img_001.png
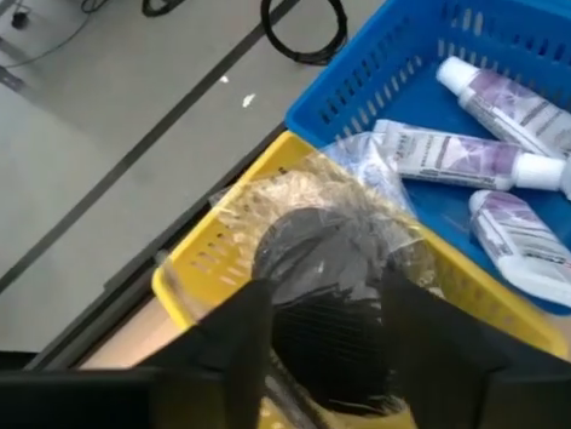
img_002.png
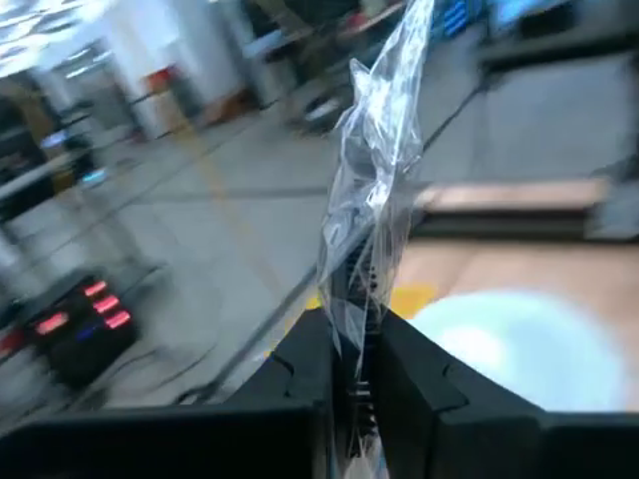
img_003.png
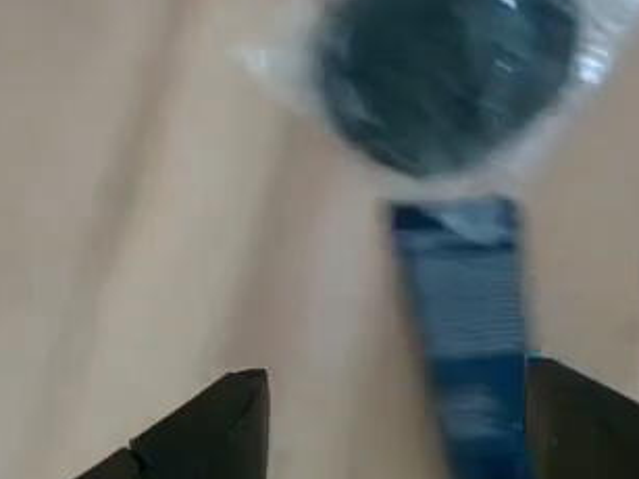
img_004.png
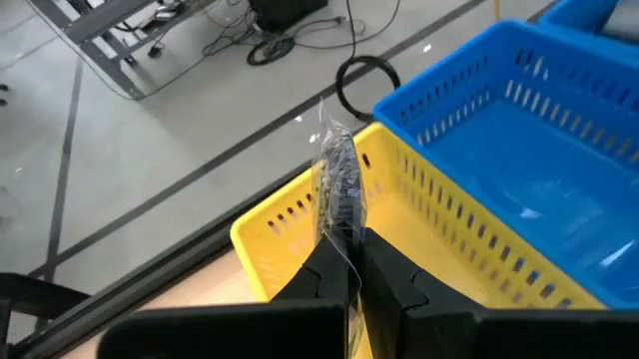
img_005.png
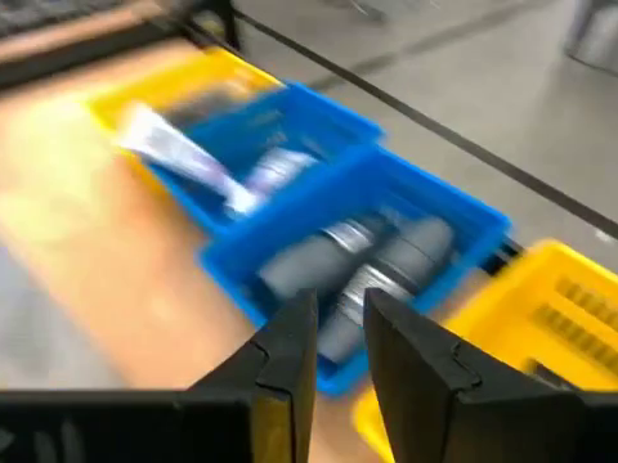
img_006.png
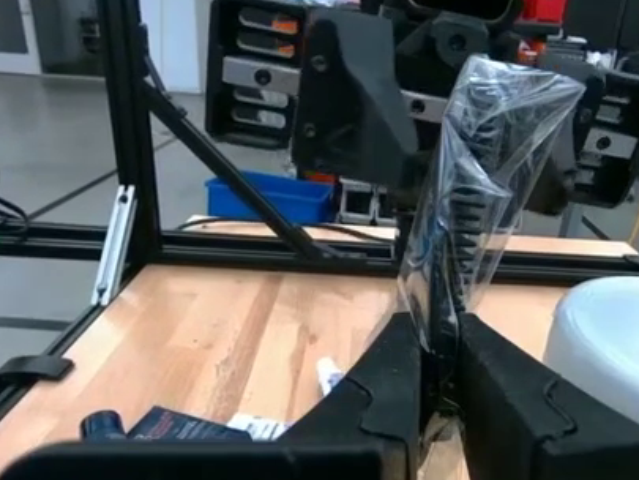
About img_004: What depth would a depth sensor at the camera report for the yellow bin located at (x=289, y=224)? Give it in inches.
approximately 7.8 inches
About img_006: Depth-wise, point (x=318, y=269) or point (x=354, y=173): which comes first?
point (x=354, y=173)
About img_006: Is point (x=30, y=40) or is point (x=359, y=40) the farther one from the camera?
point (x=30, y=40)
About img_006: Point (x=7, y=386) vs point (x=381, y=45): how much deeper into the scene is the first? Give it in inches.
approximately 11.9 inches
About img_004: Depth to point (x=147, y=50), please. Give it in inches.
approximately 107.1 inches
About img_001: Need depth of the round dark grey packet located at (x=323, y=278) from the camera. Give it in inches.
approximately 4.9 inches
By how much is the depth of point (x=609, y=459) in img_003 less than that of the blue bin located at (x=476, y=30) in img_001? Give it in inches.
4.9 inches
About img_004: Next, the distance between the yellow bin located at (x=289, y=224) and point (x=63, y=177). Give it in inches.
approximately 97.1 inches
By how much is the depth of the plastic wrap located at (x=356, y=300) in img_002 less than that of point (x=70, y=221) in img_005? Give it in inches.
10.2 inches
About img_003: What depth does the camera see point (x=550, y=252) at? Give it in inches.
approximately 9.0 inches
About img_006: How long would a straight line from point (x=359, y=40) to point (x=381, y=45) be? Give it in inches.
approximately 0.3 inches
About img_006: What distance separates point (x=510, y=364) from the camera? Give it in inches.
approximately 3.0 inches
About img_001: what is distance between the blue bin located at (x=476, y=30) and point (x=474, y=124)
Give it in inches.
approximately 1.9 inches
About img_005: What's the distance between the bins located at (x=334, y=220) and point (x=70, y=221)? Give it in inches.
approximately 8.8 inches
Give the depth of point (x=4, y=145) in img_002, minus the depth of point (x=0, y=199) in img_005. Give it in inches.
77.5 inches
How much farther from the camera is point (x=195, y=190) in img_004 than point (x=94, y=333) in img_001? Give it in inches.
50.7 inches
